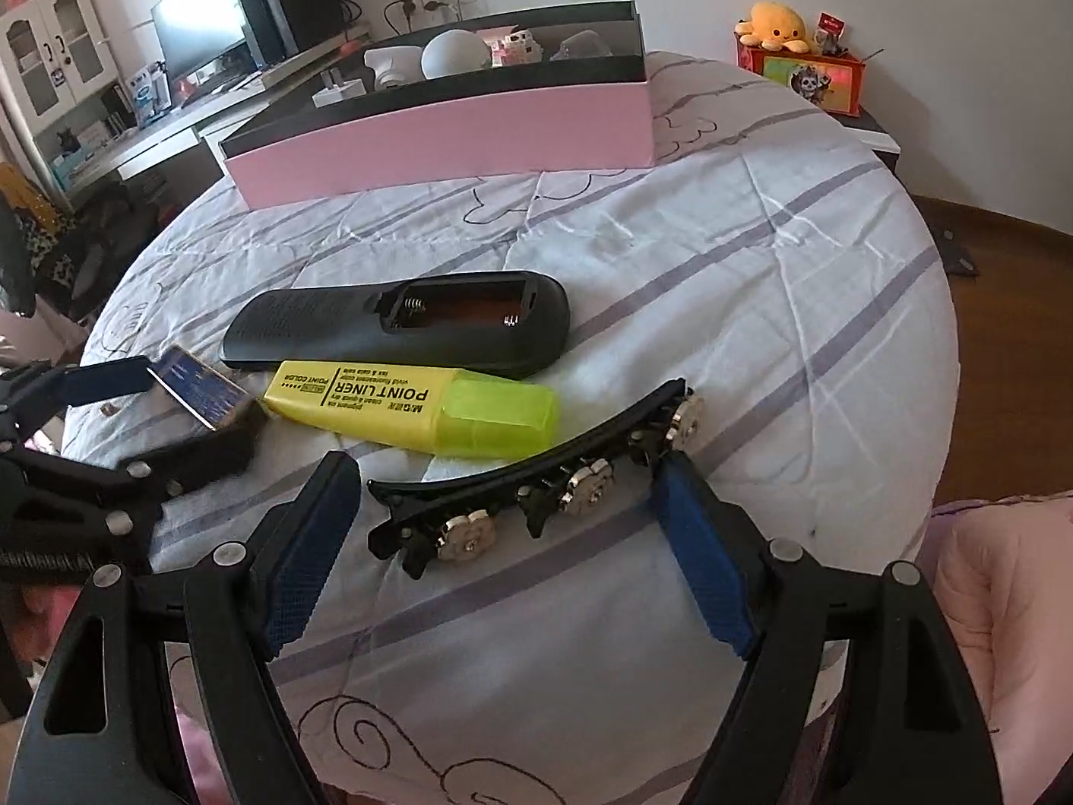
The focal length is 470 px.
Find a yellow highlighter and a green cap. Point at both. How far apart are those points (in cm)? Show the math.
Yellow highlighter: at (420, 408), depth ≈ 12.7 cm
Green cap: at (488, 415), depth ≈ 12.1 cm
Gap across the image ≈ 1.9 cm
Depth gap = 12.7 - 12.1 = 0.6 cm
Total distance = sqrt(gap across the image^2 + depth gap^2) = sqrt(1.9^2 + 0.6^2) = 2.0 cm
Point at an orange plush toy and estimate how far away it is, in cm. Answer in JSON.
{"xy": [775, 27], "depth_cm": 78.9}
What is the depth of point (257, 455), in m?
0.141
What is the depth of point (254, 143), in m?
0.259
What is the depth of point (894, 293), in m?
0.127
